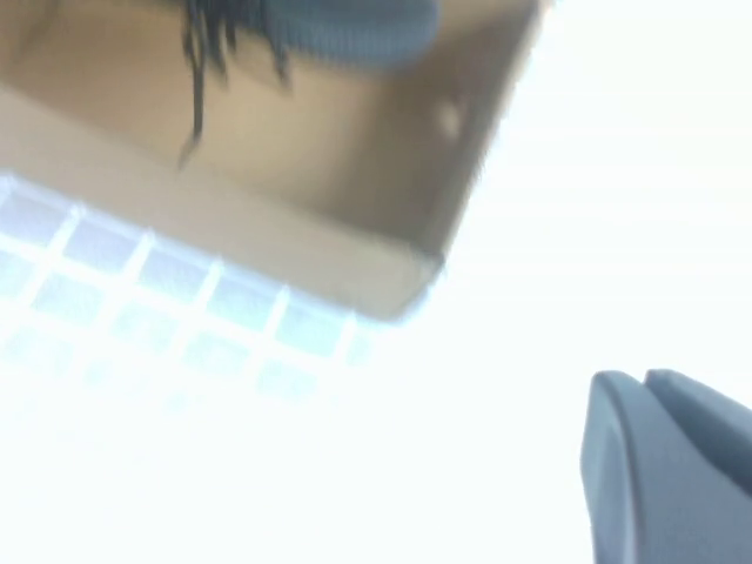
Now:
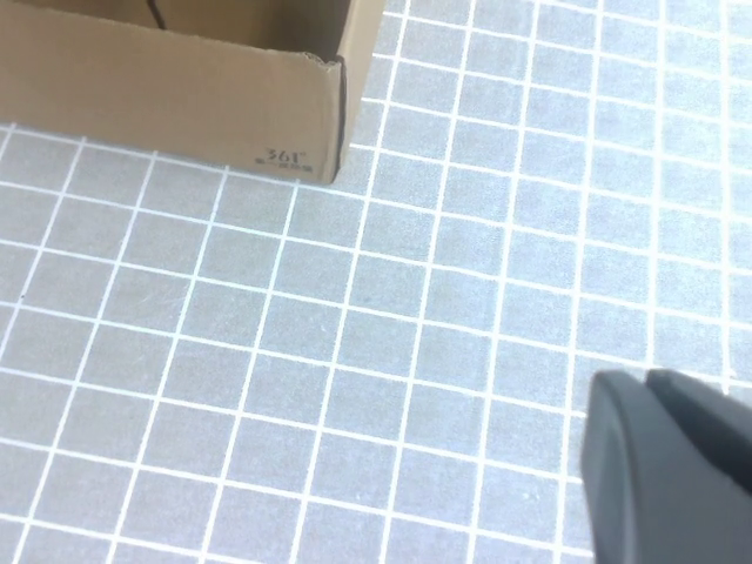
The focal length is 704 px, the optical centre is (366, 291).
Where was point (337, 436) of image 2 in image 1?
out of view
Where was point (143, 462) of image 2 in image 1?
out of view
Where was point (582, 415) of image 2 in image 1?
out of view
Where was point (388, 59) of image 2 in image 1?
hidden
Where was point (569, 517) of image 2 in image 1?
out of view
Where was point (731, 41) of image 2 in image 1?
out of view
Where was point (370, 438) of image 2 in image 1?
out of view
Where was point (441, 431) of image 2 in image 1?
out of view
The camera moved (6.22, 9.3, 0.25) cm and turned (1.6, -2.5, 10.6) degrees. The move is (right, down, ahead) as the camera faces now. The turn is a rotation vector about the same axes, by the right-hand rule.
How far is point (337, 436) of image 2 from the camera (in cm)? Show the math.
Same point in image 1: out of view, so can't triangulate
Estimated depth ≈ 41.5 cm
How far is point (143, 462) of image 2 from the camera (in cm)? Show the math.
Same point in image 1: out of view, so can't triangulate
Estimated depth ≈ 40.2 cm
